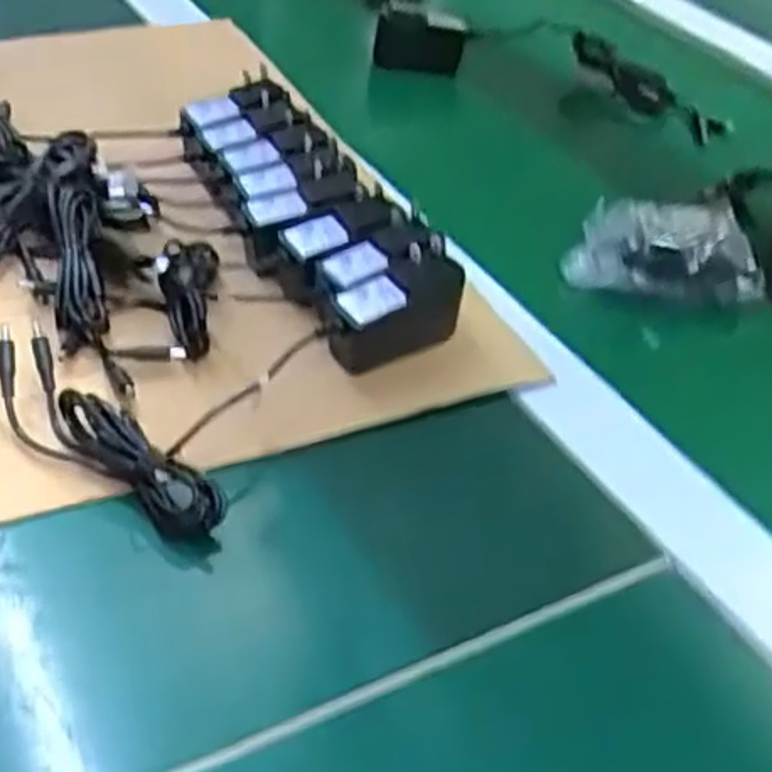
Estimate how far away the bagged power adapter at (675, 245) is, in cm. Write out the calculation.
Edges: (560, 272), (763, 272)
Real size: about 12.0 cm
Size in the image = 763 - 560 = 203 px
Focal length: about 1020 px
Depth = focal length * real size / size in the image = 1020 * 12.0 / 203 = 60.3 cm
